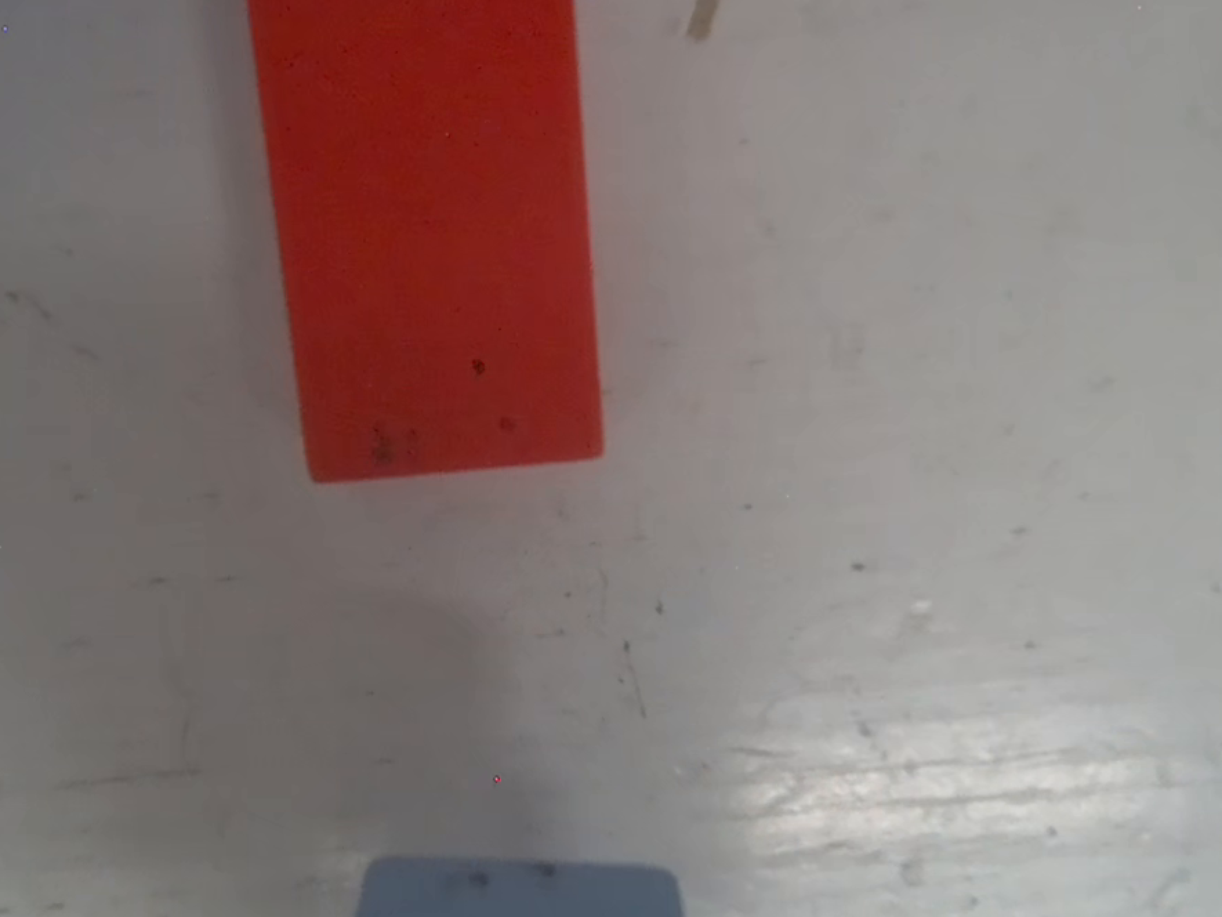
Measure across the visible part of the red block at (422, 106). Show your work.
Actual size ≈ 2.9 cm
Edge pixels: (262, 119), (580, 95)
Size in the image = √((580 − 262)² + (119 − 95)²) = 319 px
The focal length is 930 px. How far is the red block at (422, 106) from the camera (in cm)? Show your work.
Depth = focal length × actual size / size in the image = 930 × 2.9 / 319 = 8.5 cm
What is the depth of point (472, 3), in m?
0.084
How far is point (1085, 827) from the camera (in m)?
0.112
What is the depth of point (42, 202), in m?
0.101
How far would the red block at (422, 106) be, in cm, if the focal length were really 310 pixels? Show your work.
Depth = focal length × actual size / size in the image = 310 × 2.9 / 319 = 2.8 cm
